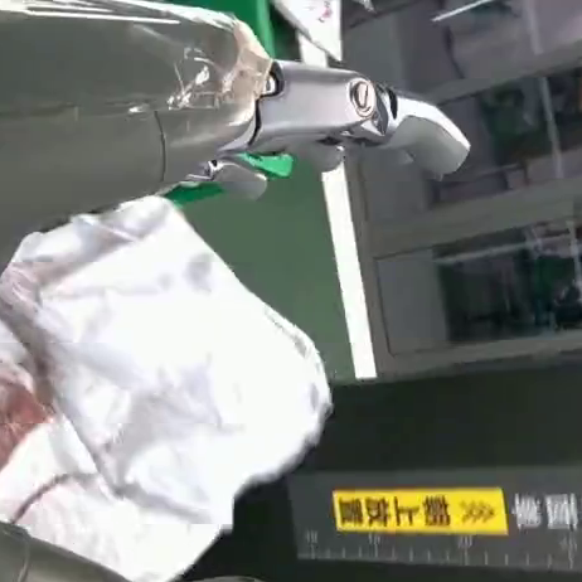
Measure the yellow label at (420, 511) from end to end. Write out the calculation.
True size ≈ 9.1 cm
Edges: (334, 511), (505, 511)
Size in the image = 505 − 334 = 171 px
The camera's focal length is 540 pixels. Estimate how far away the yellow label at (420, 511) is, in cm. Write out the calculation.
Distance = focal length × true size ÷ size in the image = 540 × 9.1 ÷ 171 = 28.7 cm
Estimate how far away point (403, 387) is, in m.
0.29
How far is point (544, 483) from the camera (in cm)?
25.6
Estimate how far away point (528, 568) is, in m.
0.26
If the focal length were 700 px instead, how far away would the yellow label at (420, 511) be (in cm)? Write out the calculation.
Distance = focal length × true size ÷ size in the image = 700 × 9.1 ÷ 171 = 37.3 cm
